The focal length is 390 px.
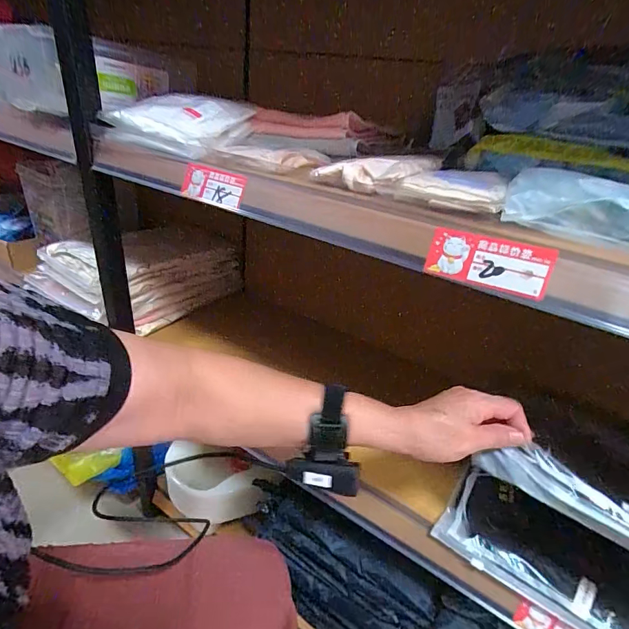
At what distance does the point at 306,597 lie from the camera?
26.11 inches

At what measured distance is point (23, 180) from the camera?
872mm

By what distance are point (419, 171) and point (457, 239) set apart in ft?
0.322

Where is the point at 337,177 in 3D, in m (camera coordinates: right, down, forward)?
(0.022, -0.131, 0.375)

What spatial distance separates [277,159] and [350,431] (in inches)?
11.43

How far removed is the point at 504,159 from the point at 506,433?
0.274 m

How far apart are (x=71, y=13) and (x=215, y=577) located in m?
0.691

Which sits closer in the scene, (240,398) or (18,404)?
(18,404)

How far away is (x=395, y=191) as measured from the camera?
0.352 m

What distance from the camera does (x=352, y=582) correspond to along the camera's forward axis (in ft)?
1.873

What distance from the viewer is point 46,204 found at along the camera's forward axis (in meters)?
0.876

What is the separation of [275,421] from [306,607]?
521 mm

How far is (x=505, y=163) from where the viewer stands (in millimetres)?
407

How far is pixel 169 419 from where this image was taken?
1.058 feet

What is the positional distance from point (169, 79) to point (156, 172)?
0.181 metres

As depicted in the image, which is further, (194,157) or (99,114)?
(99,114)

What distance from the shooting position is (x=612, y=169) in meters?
0.376

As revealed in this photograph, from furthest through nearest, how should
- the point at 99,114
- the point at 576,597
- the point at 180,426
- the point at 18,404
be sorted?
1. the point at 99,114
2. the point at 576,597
3. the point at 180,426
4. the point at 18,404

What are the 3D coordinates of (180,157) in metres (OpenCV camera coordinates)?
(-0.160, -0.187, 0.467)

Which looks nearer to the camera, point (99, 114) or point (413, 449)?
point (413, 449)

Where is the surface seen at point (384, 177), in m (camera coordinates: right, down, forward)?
(0.064, -0.125, 0.359)

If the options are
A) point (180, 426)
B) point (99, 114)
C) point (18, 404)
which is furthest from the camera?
point (99, 114)

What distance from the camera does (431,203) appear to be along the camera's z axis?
1.124 feet
